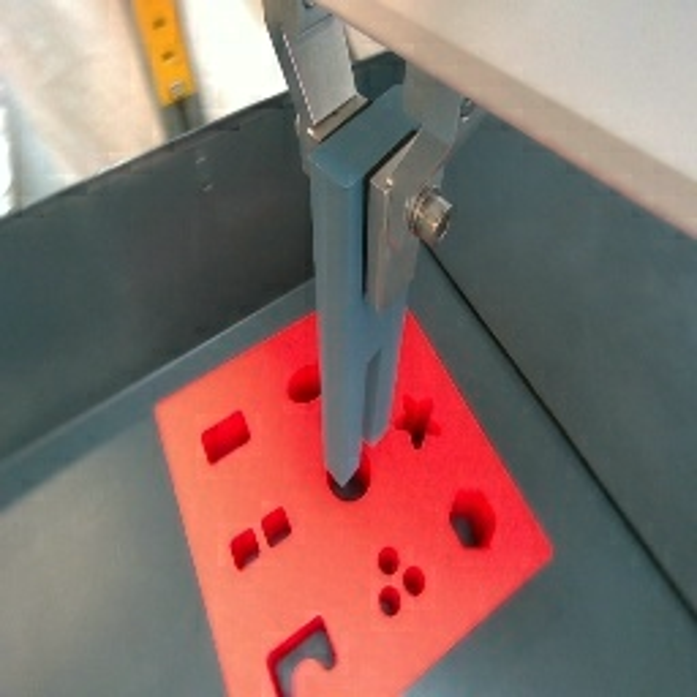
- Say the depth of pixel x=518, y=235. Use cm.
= 41.9
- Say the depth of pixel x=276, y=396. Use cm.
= 35.6
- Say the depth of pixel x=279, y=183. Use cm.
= 40.4
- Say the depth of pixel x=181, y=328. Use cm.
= 41.7
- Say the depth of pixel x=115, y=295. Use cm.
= 37.0
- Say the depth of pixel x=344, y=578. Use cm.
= 29.6
